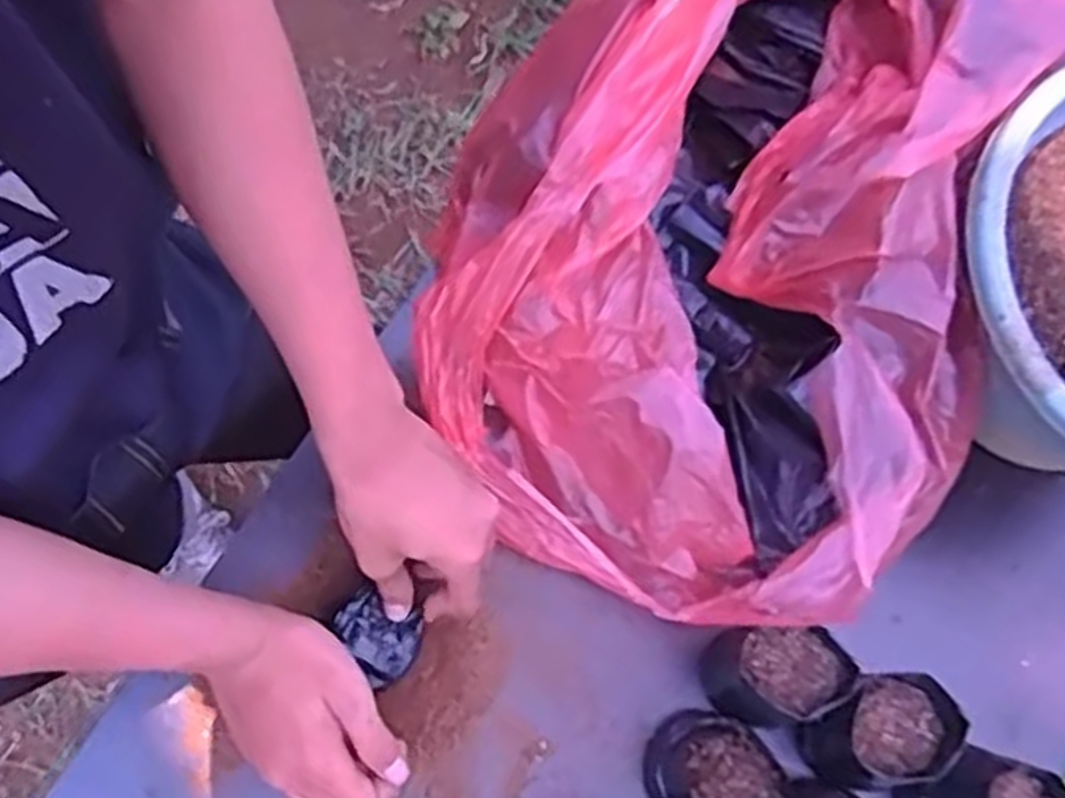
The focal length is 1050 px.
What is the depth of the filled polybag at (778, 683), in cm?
60.7
